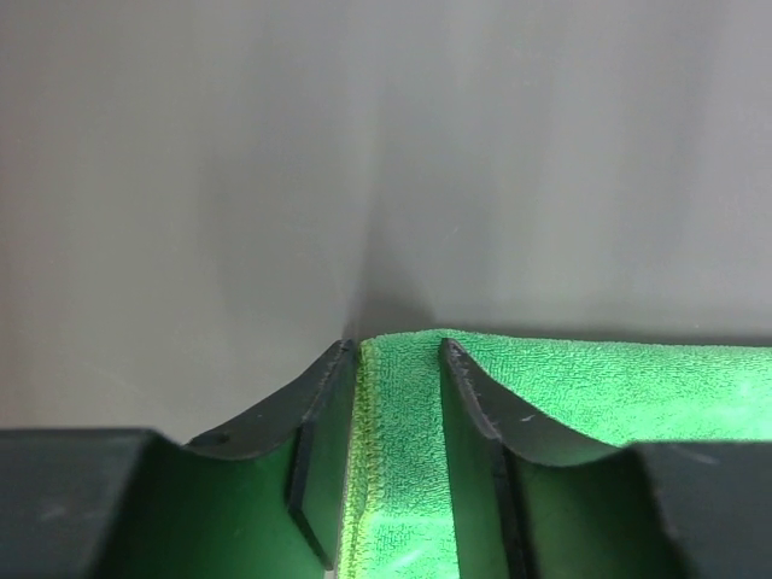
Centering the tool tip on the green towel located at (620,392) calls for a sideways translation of 0.07 m right.
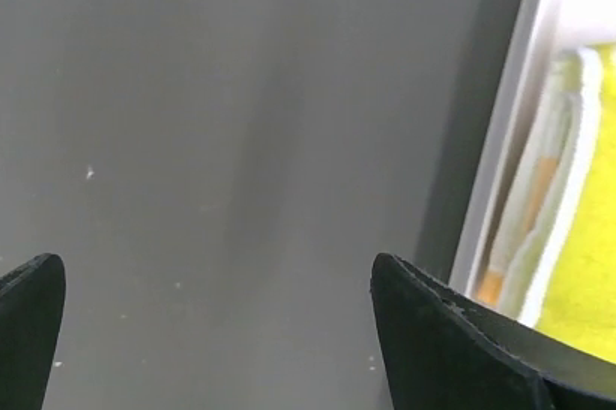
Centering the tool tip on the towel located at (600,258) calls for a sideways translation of 0.14 m right.
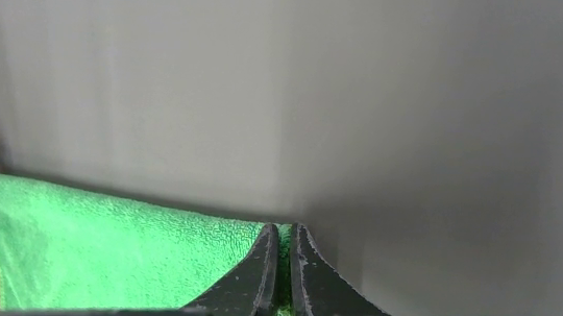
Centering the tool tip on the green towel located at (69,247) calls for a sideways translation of 0.13 m left.
